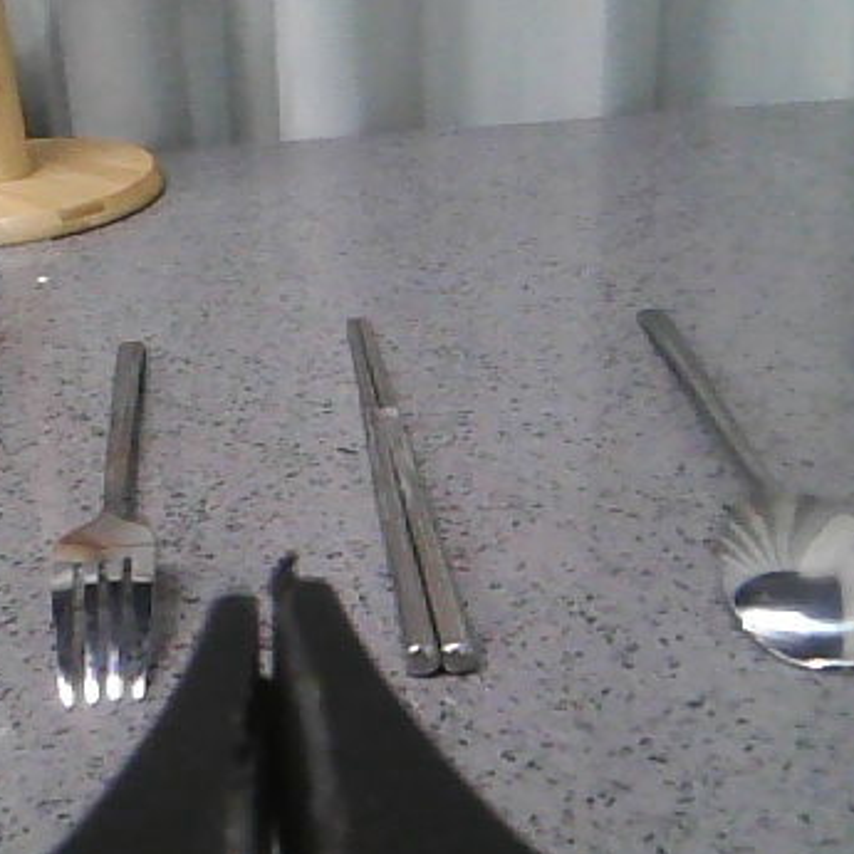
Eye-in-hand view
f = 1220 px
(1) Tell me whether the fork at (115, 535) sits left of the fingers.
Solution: Yes.
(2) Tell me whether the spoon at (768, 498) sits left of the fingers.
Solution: No.
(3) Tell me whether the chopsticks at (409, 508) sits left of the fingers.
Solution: No.
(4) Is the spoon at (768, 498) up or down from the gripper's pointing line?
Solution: Down.
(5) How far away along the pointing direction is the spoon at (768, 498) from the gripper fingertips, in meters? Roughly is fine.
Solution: 0.18 m.
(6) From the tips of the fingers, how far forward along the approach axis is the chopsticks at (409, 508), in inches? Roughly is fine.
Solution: 7 in.
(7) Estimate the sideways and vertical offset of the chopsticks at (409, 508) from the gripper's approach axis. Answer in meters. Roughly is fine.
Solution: Right 0.04 m; down 0.08 m.
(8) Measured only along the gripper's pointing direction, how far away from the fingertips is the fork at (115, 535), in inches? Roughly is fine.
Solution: 6 in.
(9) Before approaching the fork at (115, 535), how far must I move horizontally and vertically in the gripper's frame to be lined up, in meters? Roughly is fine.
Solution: Left 0.04 m; down 0.07 m.
